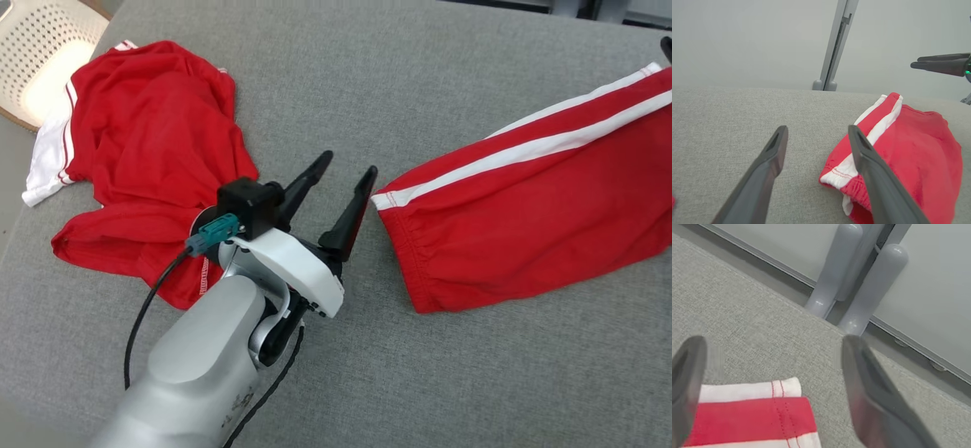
> Estimate depth: the partition post seen at 869,280. Measure in inches. A rough figure will do.
It's 21 inches away.
> Range to the spot at 762,425? Measure in inches. A rough figure will do.
The spot at 762,425 sits about 7 inches away.
> What distance is the spot at 964,255 from the camera at? Measure in inches. A rough figure will do.
18 inches, roughly.
> Tell me the distance between the spot at 719,239 and the partition post seen at 869,280. Measure in inches. A rough figure will do.
I get 12 inches.
> I need the actual distance from the spot at 964,255 to the spot at 831,424, not the on-screen one. Measure in inches. A rough figure will do.
roughly 13 inches
> The spot at 700,319 — depth? Measure in inches. A rough figure will do.
It's about 9 inches away.
> How far does the camera sit from the spot at 966,244? Measure in inches. A rough figure will do.
17 inches, roughly.
> nearer the camera? the spot at 831,424 or the spot at 846,317
Closer: the spot at 831,424
